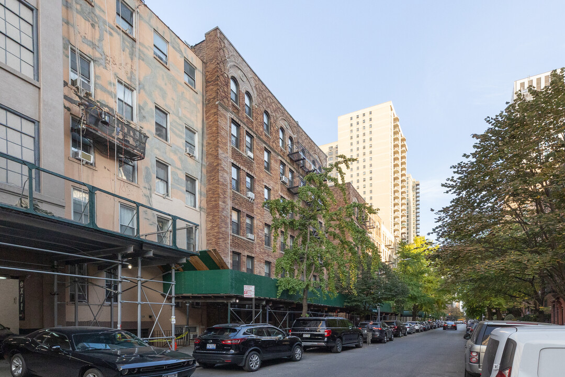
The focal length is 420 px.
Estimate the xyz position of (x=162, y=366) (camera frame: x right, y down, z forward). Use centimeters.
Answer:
(-251, 374, 878)

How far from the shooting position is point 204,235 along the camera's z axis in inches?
862

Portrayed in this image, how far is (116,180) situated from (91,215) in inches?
206

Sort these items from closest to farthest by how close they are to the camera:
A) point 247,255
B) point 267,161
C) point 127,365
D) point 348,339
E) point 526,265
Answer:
1. point 127,365
2. point 526,265
3. point 348,339
4. point 247,255
5. point 267,161

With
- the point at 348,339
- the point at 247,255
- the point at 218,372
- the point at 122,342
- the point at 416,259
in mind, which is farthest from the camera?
the point at 416,259

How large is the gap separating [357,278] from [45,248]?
25151mm

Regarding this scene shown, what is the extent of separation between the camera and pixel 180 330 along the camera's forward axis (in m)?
20.1

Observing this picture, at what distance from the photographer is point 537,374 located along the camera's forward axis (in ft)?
12.2

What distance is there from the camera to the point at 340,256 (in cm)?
2244

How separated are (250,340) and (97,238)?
544 cm

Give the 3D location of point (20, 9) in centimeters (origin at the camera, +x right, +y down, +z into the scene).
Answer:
(-807, -551, 1285)

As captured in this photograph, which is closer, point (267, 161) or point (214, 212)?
point (214, 212)

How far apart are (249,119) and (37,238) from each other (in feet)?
53.9

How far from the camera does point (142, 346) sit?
984 cm

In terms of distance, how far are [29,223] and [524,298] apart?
32445 mm

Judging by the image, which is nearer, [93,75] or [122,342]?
[122,342]

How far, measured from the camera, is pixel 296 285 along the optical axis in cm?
2136

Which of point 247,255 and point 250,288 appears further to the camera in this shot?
point 247,255

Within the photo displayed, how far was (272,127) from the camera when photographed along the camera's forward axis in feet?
98.7

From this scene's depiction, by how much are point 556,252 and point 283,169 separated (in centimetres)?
1972

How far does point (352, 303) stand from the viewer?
32.3 m

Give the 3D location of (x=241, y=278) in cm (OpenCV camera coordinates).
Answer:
(-174, 382, 1770)

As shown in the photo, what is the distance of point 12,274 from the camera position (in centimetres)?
1366
